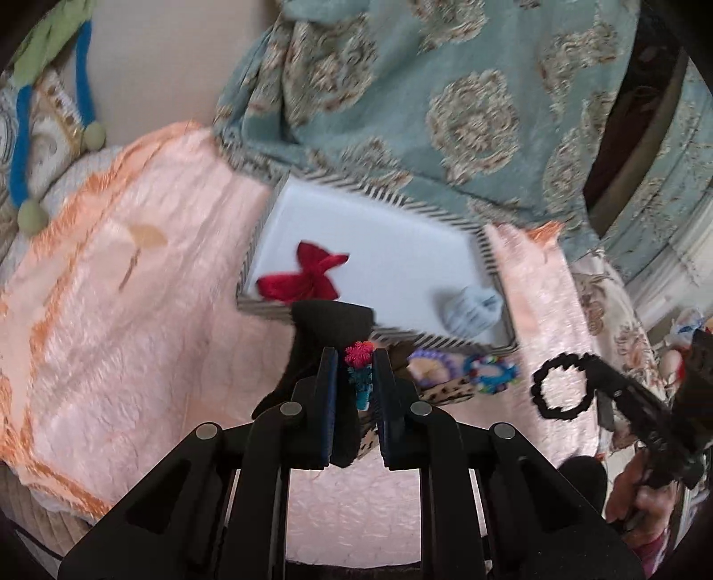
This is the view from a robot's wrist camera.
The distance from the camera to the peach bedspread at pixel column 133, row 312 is 8.5 inches.
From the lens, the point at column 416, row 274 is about 14.1 inches away.
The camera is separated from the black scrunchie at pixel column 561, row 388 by 12.5 inches.
